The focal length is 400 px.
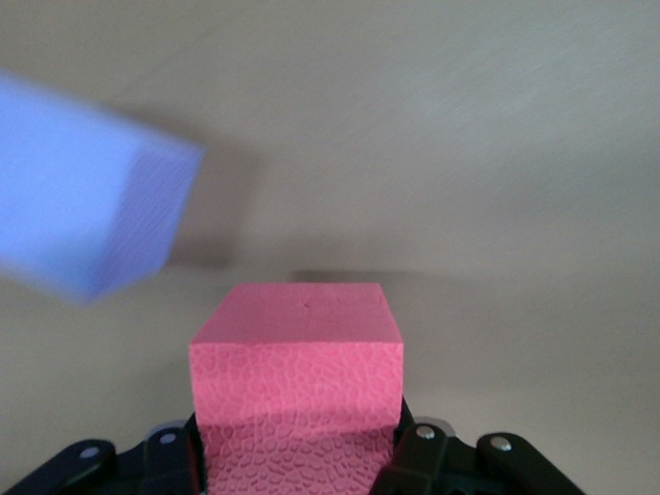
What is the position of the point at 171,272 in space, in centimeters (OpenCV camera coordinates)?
(-8.0, 1.2, 19.8)

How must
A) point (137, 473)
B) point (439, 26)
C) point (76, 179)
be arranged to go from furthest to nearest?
point (439, 26), point (76, 179), point (137, 473)

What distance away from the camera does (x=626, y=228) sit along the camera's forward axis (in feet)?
0.605

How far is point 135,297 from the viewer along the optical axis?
200 mm

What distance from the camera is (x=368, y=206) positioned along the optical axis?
18.9 centimetres

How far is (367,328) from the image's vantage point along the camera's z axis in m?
0.117

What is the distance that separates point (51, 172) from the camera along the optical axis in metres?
0.133

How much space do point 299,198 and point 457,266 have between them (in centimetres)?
8.2

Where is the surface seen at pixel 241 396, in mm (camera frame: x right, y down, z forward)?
(-25, 40, 109)

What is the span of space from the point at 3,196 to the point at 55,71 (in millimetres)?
87

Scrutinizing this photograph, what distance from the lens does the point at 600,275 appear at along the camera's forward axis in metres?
0.188

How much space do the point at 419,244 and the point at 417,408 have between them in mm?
85

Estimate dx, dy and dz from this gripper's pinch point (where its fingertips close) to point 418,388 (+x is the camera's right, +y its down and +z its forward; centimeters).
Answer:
(5.4, 1.1, 3.8)

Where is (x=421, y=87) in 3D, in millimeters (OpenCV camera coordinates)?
(40, -73, 180)

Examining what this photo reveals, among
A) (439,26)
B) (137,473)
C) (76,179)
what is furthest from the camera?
(439,26)

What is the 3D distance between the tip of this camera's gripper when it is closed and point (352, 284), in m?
0.049

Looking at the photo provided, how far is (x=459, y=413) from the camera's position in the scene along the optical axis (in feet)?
0.664

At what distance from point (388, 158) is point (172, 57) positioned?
4.34 inches

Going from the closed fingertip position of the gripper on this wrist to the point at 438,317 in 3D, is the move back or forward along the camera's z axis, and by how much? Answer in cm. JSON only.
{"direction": "forward", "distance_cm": 3.2}

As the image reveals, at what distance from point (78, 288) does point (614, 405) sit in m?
0.246

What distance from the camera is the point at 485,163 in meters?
0.183

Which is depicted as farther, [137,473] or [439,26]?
[439,26]

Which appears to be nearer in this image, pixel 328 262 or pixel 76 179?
pixel 76 179

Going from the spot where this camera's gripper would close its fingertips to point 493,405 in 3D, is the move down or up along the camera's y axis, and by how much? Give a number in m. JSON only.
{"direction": "down", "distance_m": 0.020}

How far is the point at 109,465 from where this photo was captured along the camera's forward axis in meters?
0.104

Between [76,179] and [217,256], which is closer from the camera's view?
[76,179]

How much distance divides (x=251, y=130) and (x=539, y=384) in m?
0.188
